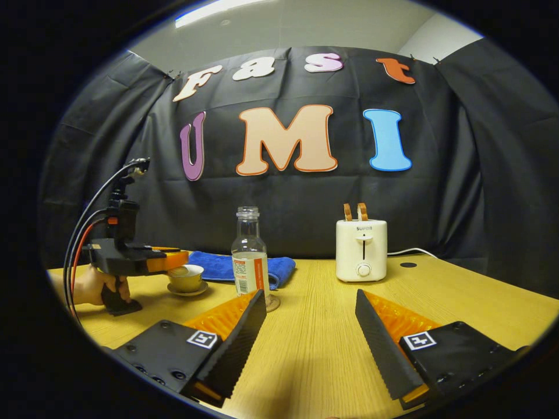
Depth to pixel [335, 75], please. roughly 22.9 inches
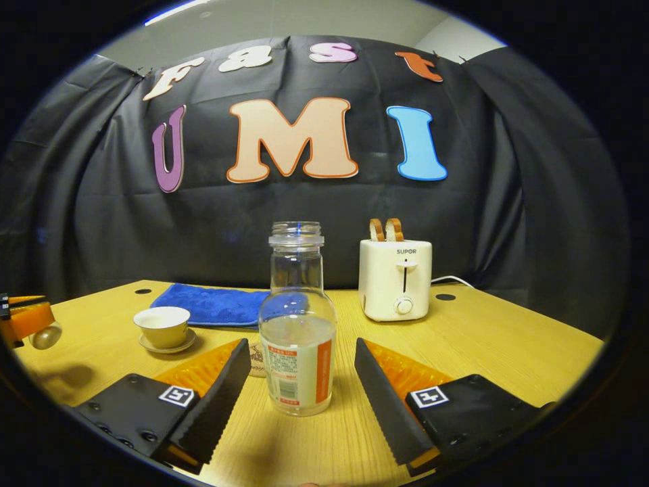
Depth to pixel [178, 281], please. roughly 23.2 inches
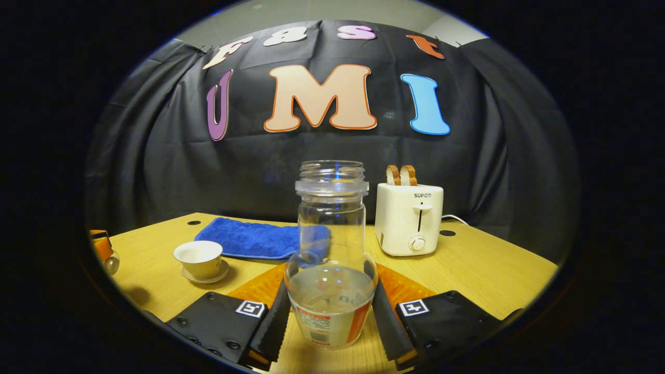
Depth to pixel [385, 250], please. roughly 12.3 inches
